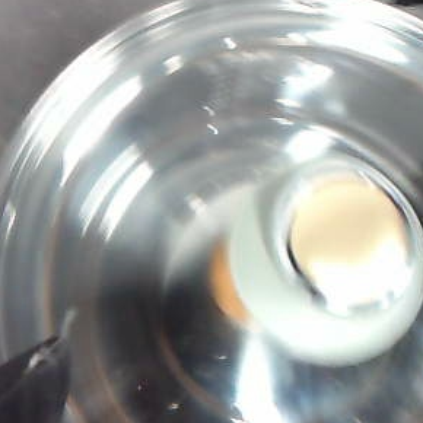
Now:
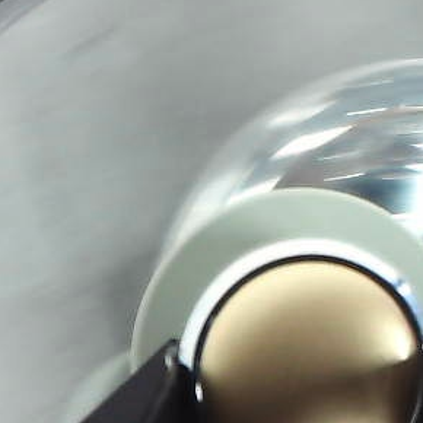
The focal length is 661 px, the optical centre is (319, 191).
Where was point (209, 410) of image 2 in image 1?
moved
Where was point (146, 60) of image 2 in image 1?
[24, 15]
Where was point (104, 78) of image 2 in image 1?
out of view
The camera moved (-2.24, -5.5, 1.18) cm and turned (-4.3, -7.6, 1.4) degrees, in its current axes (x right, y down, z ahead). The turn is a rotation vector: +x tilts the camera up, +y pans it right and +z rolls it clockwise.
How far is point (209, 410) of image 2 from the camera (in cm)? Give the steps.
Match in image 1: it moved, so can't triangulate
Depth by eye ≈ 10.7 cm
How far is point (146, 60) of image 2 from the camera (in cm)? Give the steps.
Match in image 1: (24, 15)
Lens distortion: small
Corrected for the turn = (24, 15) rotated by (4.3, 7.6, -1.4) degrees = (114, -23)
Parallax in y = -23 - 60 = -83 px
Pixels from centre = -23 - 191 = -214 px
Depth = (focal length × move down - pixels from centre × move ahead) / parallax = (661 × (-5.5) - (-214) × 1.18) / (-83) = (-3635.5 - (-252.52)) / (-83) = -3382.98 / (-83) = 40.8 cm
